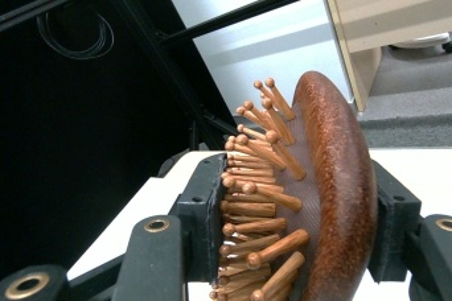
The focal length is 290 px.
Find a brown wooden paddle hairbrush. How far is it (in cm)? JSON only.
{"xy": [298, 177], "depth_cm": 8.7}
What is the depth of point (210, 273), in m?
0.08
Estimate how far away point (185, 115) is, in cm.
150.1
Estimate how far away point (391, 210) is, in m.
0.08
